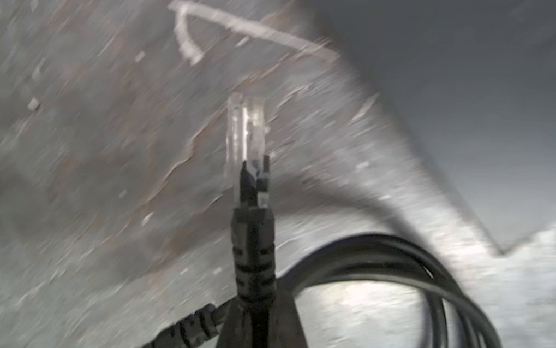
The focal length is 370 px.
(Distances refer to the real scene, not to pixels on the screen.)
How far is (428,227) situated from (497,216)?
1.22 inches

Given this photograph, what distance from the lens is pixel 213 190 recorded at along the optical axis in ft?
0.515

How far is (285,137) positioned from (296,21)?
0.043m

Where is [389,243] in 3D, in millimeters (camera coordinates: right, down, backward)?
(41, 23, -143)

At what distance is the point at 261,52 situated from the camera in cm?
14.2

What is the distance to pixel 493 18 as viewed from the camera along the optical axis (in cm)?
11.1

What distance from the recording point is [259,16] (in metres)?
0.139

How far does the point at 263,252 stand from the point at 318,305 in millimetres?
87

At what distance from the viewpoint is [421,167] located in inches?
5.82

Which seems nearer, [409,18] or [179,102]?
[409,18]

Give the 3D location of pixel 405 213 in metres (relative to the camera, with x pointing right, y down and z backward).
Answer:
(0.050, 0.013, -0.153)

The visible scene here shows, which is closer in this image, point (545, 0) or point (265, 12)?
point (545, 0)

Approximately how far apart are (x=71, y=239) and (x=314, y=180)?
0.367ft

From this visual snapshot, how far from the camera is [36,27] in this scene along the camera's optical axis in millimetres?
147

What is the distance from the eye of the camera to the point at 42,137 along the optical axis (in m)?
0.158

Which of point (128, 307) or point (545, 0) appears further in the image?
point (128, 307)

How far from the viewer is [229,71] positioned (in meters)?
0.145

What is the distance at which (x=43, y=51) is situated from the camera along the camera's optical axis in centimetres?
14.9

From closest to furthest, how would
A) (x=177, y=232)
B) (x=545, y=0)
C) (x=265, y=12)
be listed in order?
(x=545, y=0), (x=265, y=12), (x=177, y=232)

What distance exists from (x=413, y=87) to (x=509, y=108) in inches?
1.18

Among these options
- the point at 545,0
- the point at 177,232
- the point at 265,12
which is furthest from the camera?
the point at 177,232

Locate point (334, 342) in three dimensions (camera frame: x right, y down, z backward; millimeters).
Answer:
(23, 64, -167)

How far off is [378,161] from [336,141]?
18 millimetres
